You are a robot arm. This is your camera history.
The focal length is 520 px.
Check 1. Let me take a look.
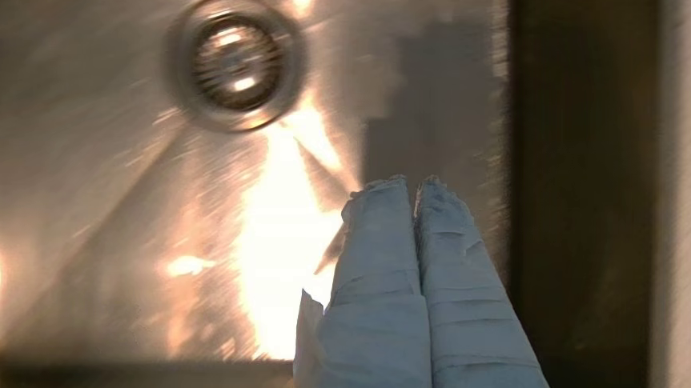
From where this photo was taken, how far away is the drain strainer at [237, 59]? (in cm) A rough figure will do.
~47 centimeters
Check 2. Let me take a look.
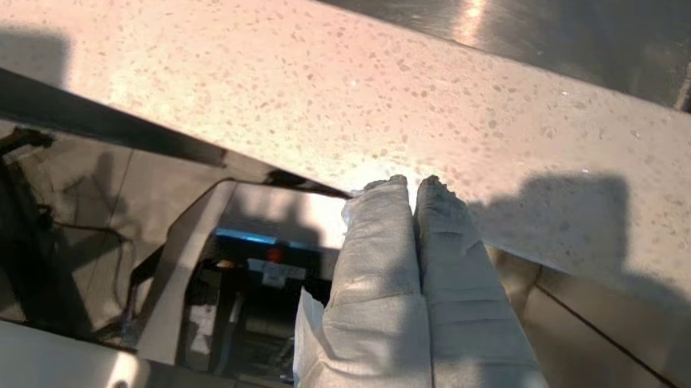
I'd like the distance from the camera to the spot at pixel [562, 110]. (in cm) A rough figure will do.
~28 centimeters
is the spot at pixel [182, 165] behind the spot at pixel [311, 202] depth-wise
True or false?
True
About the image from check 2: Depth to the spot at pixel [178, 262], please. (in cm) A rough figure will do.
~98 centimeters
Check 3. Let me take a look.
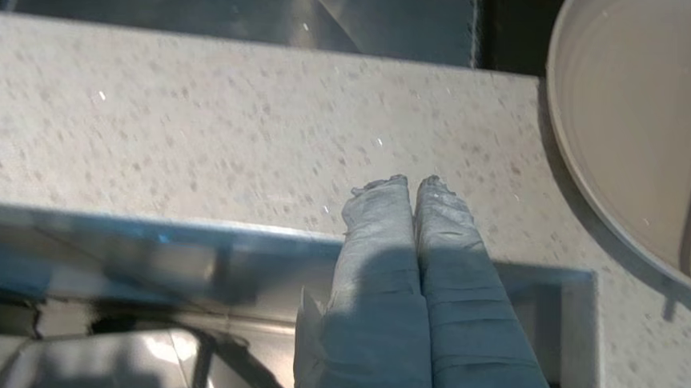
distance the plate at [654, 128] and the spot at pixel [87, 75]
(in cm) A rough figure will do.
~28 centimeters
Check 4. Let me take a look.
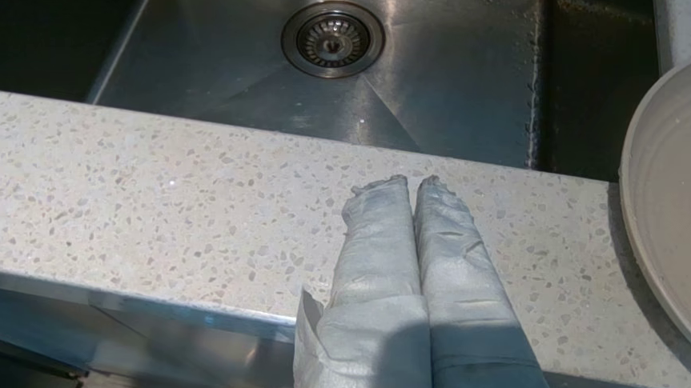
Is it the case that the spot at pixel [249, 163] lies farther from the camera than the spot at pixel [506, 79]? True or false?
False
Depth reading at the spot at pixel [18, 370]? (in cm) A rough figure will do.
~86 centimeters
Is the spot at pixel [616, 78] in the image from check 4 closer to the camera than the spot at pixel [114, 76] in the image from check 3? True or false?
False
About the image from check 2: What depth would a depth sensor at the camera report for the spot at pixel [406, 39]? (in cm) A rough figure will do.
~30 centimeters
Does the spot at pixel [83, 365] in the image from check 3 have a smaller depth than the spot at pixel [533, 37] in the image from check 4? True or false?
False
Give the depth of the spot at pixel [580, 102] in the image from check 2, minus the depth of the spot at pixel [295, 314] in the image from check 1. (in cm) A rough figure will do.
-18 centimeters
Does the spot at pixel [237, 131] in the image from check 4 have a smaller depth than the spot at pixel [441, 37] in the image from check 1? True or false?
True
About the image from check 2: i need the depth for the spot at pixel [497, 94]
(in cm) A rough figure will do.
~29 centimeters
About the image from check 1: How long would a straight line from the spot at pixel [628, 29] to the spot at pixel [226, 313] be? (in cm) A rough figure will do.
~37 centimeters
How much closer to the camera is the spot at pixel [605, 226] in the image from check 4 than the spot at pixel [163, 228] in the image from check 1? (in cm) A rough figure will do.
22 centimeters
